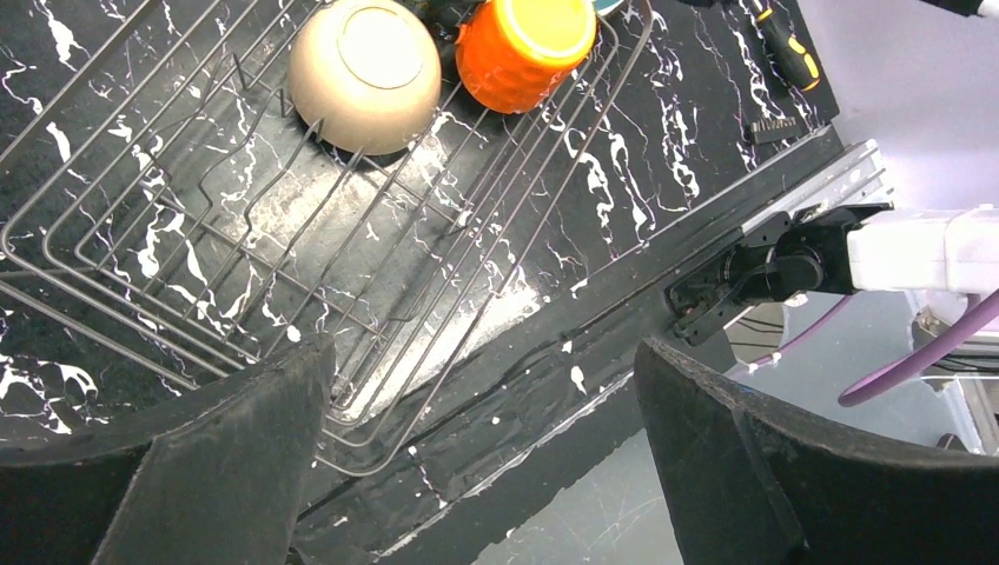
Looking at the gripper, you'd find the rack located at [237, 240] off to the left in this shot.
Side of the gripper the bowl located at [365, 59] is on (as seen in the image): left
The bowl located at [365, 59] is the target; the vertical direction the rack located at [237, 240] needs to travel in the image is up.
